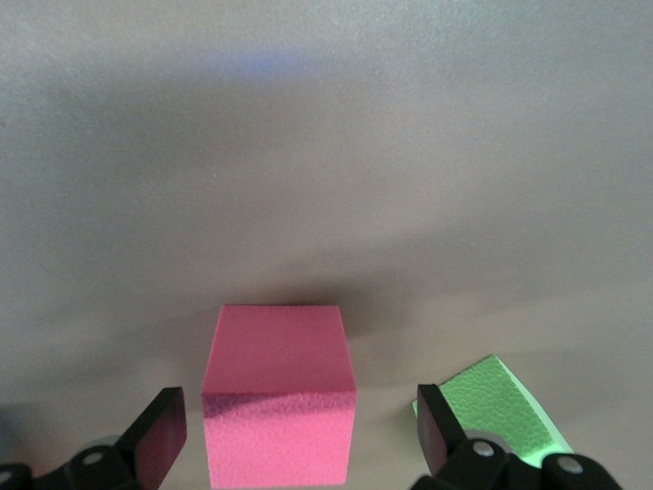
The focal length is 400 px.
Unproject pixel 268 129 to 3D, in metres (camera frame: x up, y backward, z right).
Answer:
(0.048, -0.160, -0.024)

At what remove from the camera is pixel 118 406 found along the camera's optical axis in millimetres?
220

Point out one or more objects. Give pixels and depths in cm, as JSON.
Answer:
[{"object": "red block", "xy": [278, 403], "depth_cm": 15.2}, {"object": "green cube", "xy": [500, 403], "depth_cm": 20.4}]

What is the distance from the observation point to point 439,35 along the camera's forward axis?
0.491ft

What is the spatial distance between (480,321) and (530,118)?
0.350 ft

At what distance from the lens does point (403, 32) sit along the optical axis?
5.83 inches

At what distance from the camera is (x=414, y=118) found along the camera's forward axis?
16.3 centimetres

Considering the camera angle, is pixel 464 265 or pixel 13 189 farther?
pixel 464 265

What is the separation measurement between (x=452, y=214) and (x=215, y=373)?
12.5cm

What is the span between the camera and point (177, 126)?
156mm

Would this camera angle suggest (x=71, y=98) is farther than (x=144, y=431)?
Yes

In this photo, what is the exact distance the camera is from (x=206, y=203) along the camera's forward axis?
172mm

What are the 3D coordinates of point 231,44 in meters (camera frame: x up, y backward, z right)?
(0.075, -0.145, -0.036)

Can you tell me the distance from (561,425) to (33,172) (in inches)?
13.04

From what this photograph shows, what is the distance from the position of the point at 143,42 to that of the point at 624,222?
23.0 cm

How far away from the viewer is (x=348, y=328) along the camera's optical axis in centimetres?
21.0

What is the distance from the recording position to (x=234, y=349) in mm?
171

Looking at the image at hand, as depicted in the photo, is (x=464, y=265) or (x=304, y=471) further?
(x=464, y=265)
